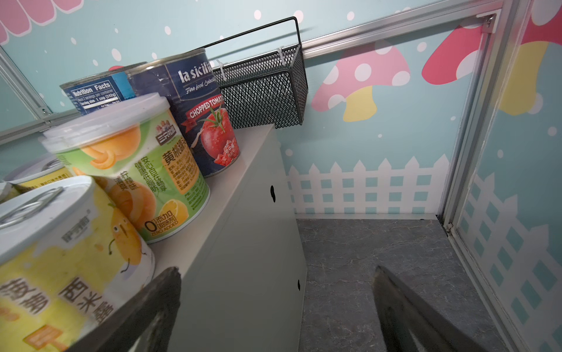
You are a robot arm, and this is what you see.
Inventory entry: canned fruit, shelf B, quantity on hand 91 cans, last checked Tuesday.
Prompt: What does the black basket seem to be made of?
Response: It seems to be made of metal mesh.

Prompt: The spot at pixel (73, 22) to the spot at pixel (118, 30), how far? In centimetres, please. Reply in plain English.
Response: Approximately 13.4 cm.

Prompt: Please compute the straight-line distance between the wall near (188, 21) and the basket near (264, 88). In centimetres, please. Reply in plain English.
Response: It comes to 30.9 cm.

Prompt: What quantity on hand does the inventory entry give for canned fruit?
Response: The entry gives 91 cans on hand.

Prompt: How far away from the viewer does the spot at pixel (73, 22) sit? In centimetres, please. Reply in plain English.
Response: The camera is 50.6 cm from the spot at pixel (73, 22).

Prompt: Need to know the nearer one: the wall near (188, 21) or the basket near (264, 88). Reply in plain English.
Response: The basket is nearer the lens.

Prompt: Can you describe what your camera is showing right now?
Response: Several food cans and a black basket sit on a pale surface at the left, with a grey floor and walls decorated with cartoon mushrooms and white picket fences beyond.

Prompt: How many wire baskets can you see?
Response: I can see one wire basket.

